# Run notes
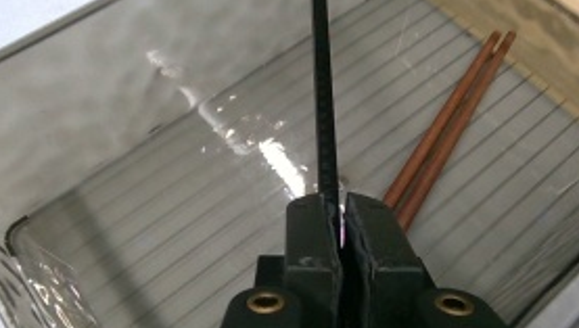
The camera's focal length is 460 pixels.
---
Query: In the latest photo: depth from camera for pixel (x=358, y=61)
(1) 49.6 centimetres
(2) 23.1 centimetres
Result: 2
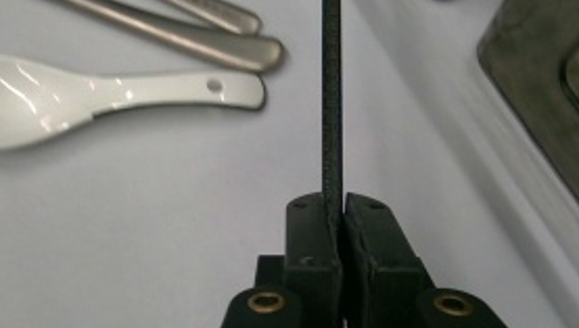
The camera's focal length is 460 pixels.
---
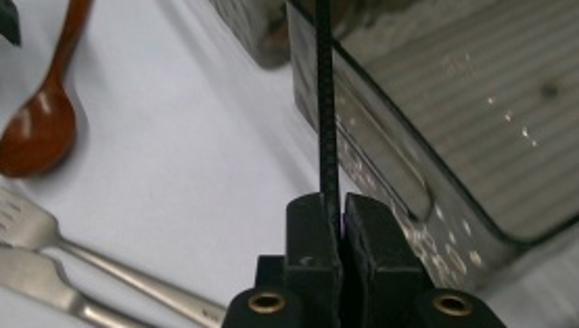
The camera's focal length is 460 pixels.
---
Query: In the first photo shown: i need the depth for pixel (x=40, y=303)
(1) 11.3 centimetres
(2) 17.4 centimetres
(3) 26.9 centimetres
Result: 2
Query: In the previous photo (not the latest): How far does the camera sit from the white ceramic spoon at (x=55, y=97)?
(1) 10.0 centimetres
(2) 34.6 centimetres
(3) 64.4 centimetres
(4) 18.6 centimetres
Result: 4
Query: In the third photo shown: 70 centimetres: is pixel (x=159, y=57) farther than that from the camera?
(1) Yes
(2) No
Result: 2
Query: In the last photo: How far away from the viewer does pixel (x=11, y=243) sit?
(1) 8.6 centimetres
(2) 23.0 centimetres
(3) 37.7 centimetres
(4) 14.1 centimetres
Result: 2
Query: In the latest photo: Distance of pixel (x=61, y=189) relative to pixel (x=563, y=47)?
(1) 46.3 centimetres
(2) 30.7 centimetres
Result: 2
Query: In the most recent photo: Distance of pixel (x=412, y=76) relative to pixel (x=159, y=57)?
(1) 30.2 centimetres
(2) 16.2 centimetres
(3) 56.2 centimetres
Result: 2
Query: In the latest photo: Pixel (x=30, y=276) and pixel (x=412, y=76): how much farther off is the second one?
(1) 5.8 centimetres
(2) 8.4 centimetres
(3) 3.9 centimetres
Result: 1
